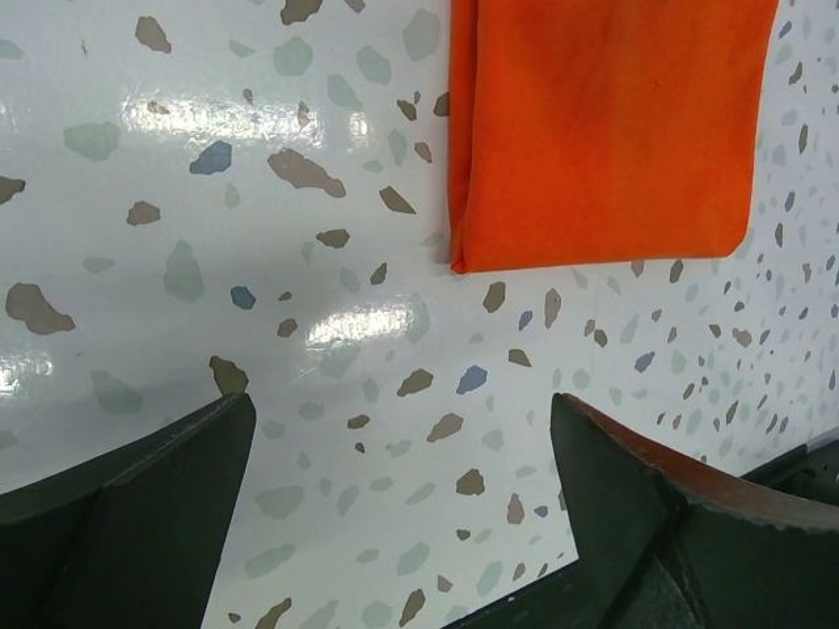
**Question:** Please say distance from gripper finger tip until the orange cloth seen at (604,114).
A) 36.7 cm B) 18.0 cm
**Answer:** B) 18.0 cm

